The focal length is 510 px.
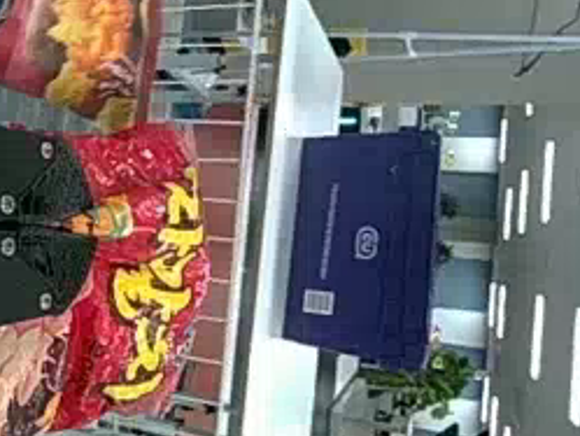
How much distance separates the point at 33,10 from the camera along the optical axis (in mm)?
224

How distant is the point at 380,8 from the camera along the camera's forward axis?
6.692 ft

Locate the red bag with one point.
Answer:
[150, 294]

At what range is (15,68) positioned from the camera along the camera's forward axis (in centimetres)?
23.3

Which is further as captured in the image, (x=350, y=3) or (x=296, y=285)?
(x=350, y=3)

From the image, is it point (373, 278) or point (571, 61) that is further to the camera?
point (571, 61)

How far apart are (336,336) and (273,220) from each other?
300 millimetres

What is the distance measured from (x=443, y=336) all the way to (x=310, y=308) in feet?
25.824

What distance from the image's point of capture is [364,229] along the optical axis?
45.30 inches

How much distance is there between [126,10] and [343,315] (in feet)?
3.078

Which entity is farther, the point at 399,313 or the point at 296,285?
the point at 296,285

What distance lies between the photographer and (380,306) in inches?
43.77

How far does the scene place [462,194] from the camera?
8397mm

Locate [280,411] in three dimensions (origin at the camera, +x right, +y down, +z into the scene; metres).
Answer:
(-0.024, 0.482, 1.254)

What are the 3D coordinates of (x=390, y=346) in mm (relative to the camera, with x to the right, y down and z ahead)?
(213, 274, 1090)

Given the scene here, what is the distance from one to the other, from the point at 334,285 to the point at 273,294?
143 mm

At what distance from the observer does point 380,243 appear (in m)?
1.133

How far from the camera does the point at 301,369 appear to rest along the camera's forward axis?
1394 mm
